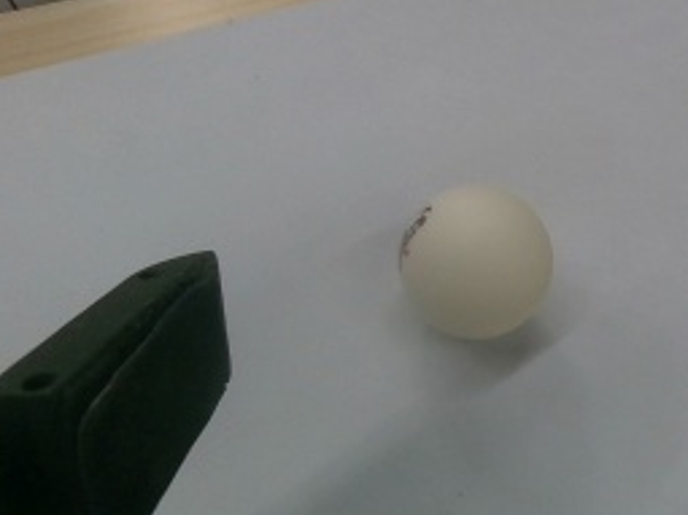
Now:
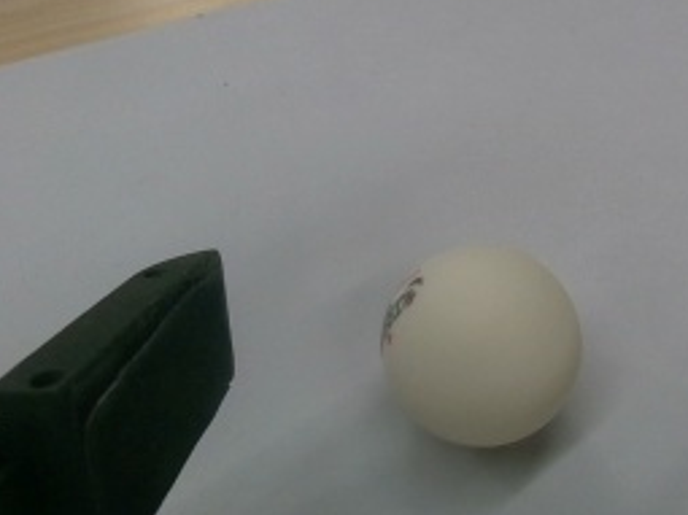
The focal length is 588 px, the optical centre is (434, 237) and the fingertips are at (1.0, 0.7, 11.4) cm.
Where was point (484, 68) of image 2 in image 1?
[477, 65]
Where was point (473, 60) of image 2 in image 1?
[467, 59]
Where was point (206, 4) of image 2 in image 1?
[205, 19]
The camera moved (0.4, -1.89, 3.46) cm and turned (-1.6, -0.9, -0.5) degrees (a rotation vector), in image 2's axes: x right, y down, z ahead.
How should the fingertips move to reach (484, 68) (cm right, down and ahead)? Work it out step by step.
In image 1: (477, 65)
Lens distortion: small
Without the rotation = (477, 65) rotated by (1.6, 0.9, 0.5) degrees = (488, 47)
Disparity in y = 47 - 68 = -21 px
Pixels from centre = 47 - 237 = -190 px
Depth = (focal length * move down - pixels from centre * move ahead) / disparity = (588 * (-1.89) - (-190) * 3.46) / (-21) = (-1111.32 - (-657.4)) / (-21) = -453.92 / (-21) = 21.6 cm
Right of the camera = (x - centre x) * depth / focal length = (484 - 434) * 21.6 / 588 = 1.8 cm
Down from the camera = (y - centre y) * depth / focal length = (68 - 237) * 21.6 / 588 = -6.2 cm
From the fingertips = (right, down, depth) - fingertips = (1.8, -6.2, 21.6) - (1.0, 0.7, 11.4) = (0.8, -6.9, 10.2) cm
Between the fingers? no
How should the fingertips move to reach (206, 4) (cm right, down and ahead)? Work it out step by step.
In image 1: (205, 19)
Lens distortion: small
Without the rotation = (205, 19) rotated by (1.6, 0.9, 0.5) degrees = (215, 0)
Disparity in x = 215 - 206 = 9 px, too small to triangulate
Depth ~ 27.6 cm
Right of the camera ~ -10.8 cm
Down from the camera ~ -11.1 cm
From the fingertips = (right, down, depth) - fingertips = (-10.8, -11.1, 27.6) - (1.0, 0.7, 11.4) = (-11.8, -11.8, 16.2) cm
Between the fingers? no
